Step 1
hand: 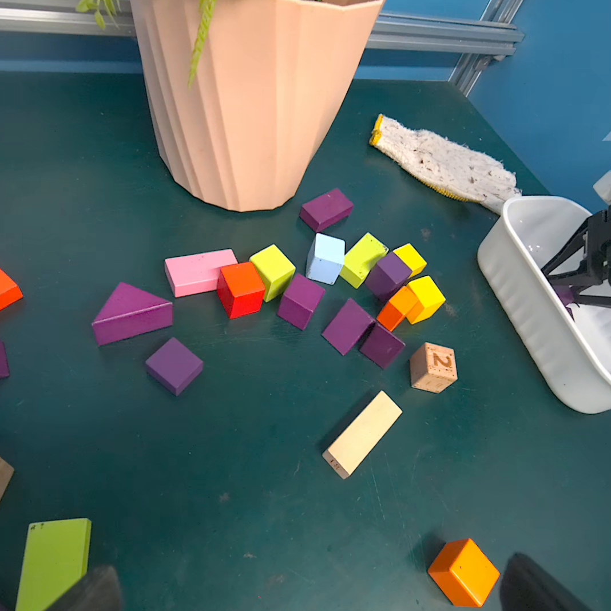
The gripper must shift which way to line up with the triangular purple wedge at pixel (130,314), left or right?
left
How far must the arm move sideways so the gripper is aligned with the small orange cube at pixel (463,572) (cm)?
10.6 right
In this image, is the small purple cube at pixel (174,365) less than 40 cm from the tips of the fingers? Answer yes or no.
yes
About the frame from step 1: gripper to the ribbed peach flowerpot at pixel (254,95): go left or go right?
left
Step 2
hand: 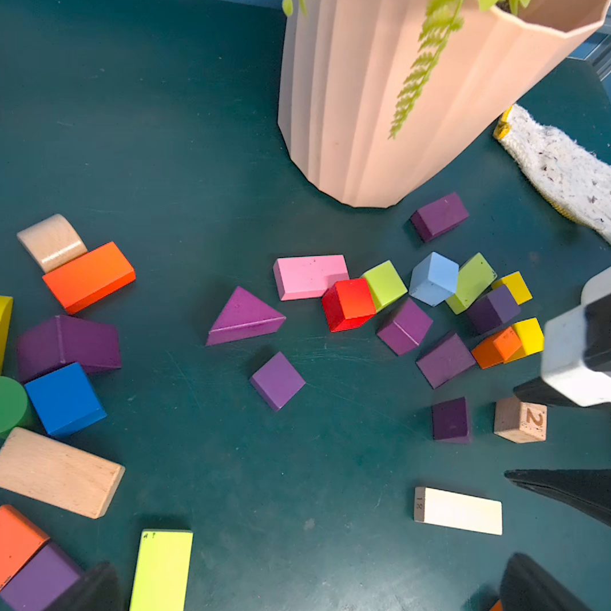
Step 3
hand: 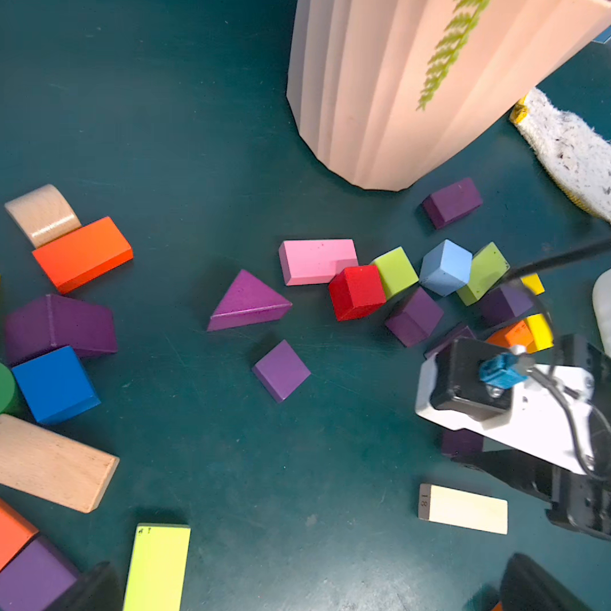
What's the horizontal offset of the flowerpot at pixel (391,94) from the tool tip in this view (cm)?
5.3 right
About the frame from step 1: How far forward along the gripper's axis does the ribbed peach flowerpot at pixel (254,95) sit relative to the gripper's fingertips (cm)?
26.8
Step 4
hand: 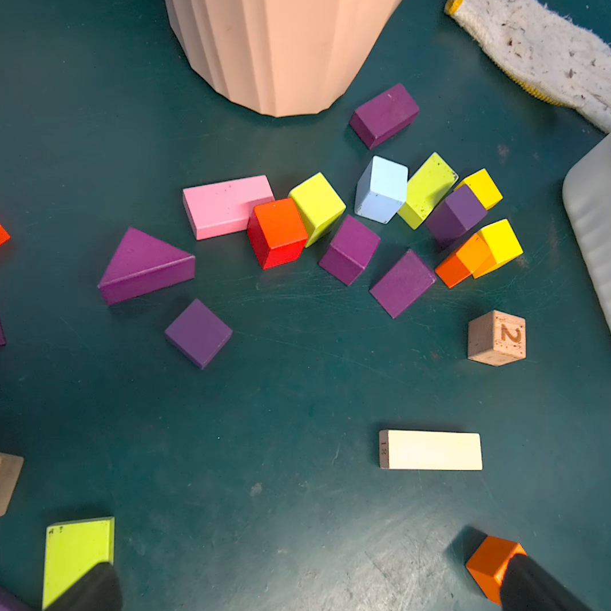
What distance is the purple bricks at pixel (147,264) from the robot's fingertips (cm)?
18.6
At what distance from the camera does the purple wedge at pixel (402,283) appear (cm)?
28.6
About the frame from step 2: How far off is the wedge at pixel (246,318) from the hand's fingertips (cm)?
19.1
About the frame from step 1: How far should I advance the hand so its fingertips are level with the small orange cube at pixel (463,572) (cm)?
10.8
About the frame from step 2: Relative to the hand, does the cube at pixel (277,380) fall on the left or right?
left
